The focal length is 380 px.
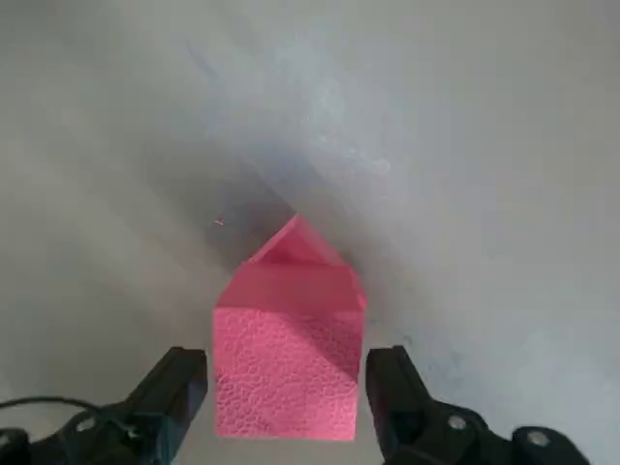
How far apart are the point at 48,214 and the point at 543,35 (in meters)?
0.351

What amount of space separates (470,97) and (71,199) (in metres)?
0.279

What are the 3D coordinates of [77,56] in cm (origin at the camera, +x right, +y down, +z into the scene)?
(-15.2, -11.6, 23.9)

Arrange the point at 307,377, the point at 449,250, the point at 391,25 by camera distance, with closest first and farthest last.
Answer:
1. the point at 307,377
2. the point at 391,25
3. the point at 449,250

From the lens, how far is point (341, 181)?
25.5cm

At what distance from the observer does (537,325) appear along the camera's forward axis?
27.6 centimetres

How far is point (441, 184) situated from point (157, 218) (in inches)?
7.76

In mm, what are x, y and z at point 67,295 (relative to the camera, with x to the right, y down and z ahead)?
(-180, 43, 272)

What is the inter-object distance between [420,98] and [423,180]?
54 millimetres

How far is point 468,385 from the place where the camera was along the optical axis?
28.6 centimetres

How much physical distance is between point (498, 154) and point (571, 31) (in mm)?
86

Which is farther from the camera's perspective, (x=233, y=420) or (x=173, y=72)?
(x=173, y=72)

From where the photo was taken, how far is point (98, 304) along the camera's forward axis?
27.3 centimetres

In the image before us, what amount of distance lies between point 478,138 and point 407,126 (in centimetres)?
4.8

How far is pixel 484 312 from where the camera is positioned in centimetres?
27.4

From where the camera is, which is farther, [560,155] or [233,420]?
[560,155]

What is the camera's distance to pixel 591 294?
27.1 centimetres

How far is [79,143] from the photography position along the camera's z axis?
0.820ft

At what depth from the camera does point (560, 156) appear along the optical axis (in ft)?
0.825

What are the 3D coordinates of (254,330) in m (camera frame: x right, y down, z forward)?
(-0.023, 0.037, 0.146)

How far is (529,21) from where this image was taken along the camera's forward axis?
235mm

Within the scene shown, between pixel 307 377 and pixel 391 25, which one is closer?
pixel 307 377

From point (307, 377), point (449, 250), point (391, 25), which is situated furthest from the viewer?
point (449, 250)
